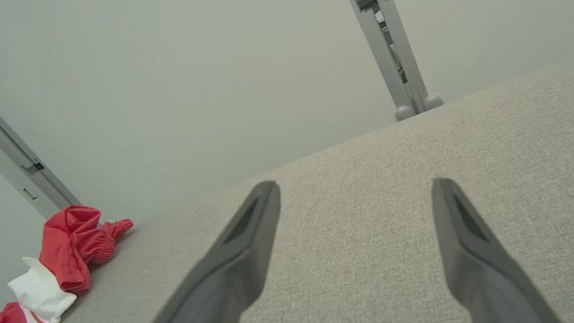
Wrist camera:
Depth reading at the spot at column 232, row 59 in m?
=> It's roughly 0.916 m from the lens.
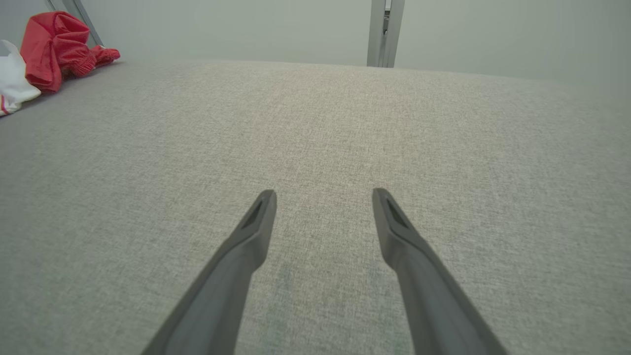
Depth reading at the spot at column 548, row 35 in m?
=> It's roughly 0.545 m from the lens.
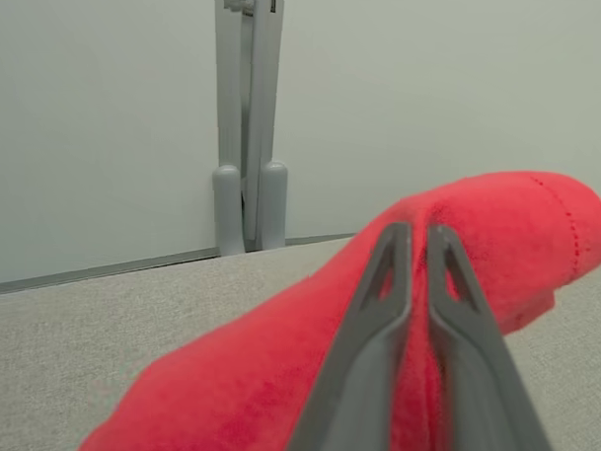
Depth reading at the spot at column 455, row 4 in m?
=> It's roughly 0.680 m from the lens.
